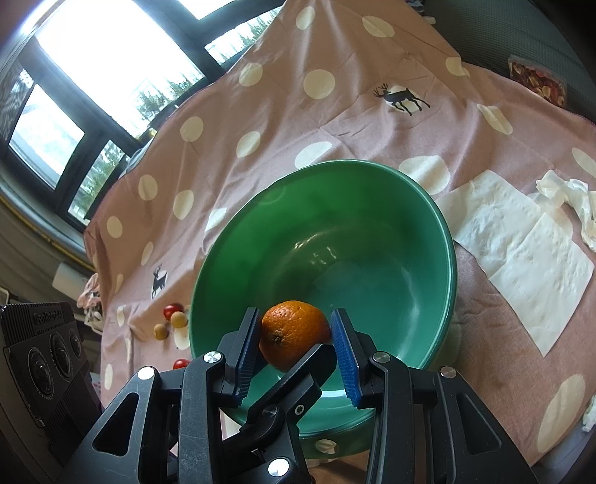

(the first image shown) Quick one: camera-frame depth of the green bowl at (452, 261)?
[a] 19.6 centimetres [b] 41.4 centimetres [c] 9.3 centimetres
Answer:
c
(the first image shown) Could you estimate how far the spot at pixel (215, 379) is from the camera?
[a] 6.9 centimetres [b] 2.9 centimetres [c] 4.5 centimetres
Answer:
a
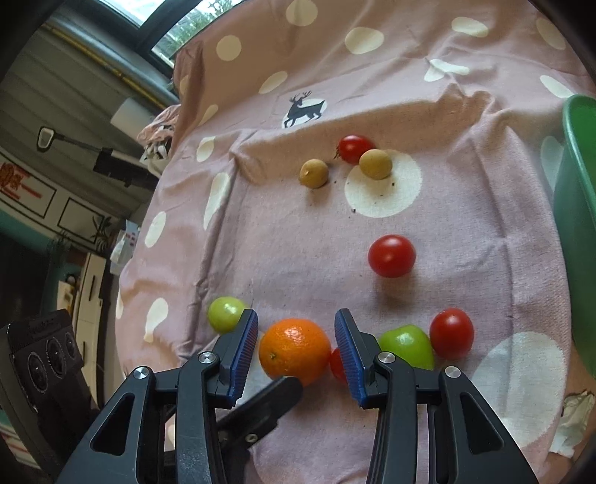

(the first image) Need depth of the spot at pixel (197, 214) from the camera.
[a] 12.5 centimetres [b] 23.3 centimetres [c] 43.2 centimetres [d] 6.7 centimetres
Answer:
c
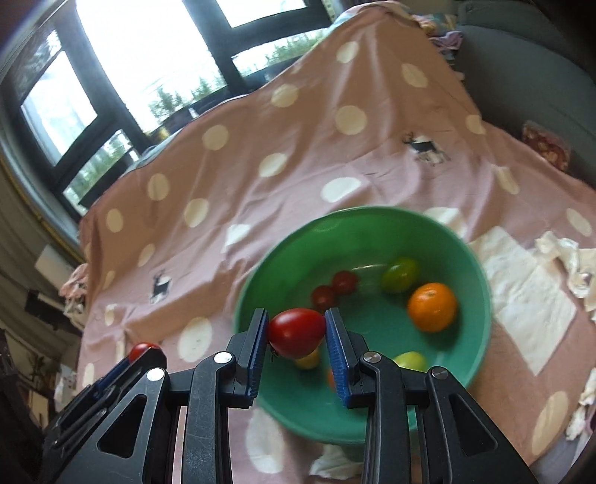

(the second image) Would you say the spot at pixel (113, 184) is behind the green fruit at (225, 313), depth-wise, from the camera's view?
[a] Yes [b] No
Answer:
a
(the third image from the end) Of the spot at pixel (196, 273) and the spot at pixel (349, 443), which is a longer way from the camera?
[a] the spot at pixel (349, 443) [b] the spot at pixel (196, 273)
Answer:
b
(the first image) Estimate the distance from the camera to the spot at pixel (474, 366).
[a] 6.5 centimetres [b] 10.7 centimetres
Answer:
b
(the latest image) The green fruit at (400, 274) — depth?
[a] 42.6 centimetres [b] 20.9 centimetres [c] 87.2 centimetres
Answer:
b
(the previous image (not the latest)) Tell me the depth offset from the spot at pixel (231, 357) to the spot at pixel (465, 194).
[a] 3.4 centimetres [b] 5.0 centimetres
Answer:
b
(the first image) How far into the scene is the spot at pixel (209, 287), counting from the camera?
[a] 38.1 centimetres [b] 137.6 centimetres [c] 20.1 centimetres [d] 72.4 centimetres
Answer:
c
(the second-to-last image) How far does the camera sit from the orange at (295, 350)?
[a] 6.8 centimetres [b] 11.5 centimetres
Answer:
b
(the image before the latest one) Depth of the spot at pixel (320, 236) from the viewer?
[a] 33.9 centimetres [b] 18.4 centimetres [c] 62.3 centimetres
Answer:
b
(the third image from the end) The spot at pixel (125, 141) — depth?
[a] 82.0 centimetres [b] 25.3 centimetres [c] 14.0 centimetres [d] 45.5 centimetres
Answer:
a
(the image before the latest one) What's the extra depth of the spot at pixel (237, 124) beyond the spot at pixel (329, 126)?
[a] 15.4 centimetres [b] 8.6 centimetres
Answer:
a
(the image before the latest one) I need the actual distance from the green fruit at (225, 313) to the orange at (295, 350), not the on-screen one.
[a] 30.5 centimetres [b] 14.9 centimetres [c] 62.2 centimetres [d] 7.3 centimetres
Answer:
d
